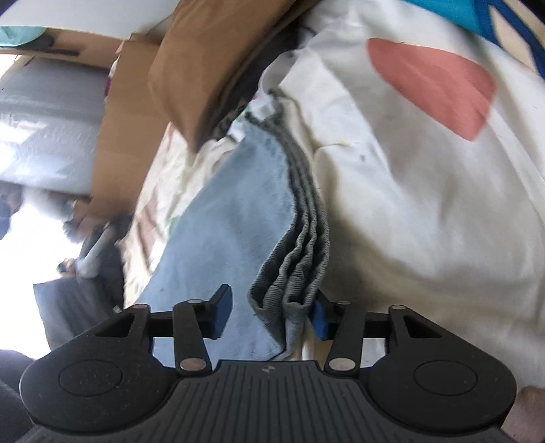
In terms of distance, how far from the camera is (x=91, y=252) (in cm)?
87.9

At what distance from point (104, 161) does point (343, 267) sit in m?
0.88

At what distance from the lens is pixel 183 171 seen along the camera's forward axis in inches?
15.49

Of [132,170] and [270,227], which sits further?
[132,170]

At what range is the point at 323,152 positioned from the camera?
0.18 meters

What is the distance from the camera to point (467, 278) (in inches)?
3.51

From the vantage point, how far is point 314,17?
0.19 m

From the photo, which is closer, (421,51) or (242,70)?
(421,51)

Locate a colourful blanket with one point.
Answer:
(504, 20)

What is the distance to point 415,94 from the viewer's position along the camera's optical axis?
0.11 m

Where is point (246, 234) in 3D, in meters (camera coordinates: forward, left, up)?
(0.212, 0.021, -0.002)

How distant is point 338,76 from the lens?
0.15m

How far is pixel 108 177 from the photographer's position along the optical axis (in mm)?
791

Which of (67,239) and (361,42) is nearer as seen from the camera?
(361,42)

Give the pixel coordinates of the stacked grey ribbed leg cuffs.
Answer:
(300,258)

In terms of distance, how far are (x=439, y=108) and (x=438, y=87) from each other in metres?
0.01

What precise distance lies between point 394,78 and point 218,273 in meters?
0.23

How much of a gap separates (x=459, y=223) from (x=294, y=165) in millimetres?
122

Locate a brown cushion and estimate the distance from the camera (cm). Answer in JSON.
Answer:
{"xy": [211, 59], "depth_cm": 23.5}

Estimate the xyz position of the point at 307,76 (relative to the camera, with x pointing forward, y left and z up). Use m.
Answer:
(0.186, -0.030, 0.132)
